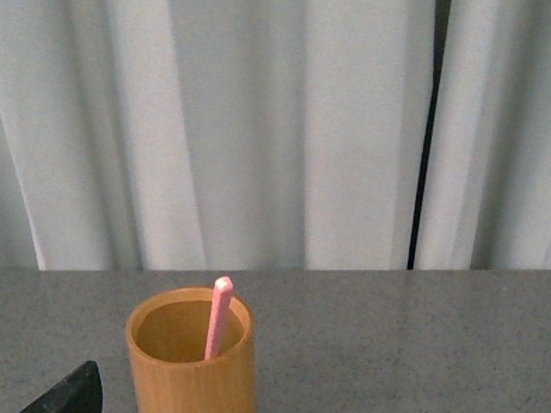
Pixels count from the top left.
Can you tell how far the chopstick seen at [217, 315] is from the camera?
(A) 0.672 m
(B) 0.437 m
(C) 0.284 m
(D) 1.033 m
C
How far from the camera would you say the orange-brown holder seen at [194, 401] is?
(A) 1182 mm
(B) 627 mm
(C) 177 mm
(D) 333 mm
D
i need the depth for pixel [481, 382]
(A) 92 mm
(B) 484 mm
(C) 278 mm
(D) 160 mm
B
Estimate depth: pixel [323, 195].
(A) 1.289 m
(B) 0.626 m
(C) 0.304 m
B
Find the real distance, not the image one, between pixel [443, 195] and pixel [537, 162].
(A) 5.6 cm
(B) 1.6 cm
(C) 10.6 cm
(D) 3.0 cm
C
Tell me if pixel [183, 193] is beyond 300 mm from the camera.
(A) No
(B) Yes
B
